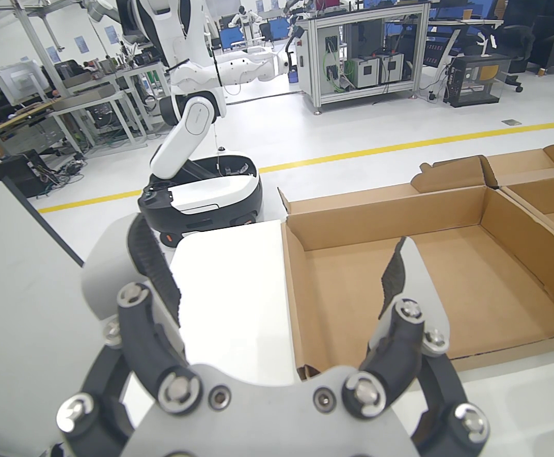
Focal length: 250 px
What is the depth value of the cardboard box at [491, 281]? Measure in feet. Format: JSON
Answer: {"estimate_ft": 1.0}
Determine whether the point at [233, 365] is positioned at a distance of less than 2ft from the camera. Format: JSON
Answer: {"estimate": true}
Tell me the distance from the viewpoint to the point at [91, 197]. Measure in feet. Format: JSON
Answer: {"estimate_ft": 7.9}
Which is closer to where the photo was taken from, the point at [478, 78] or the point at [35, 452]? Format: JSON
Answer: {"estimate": "point at [35, 452]"}
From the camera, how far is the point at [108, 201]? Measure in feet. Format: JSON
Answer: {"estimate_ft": 7.5}
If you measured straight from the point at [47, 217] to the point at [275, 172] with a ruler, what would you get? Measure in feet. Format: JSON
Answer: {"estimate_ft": 7.5}
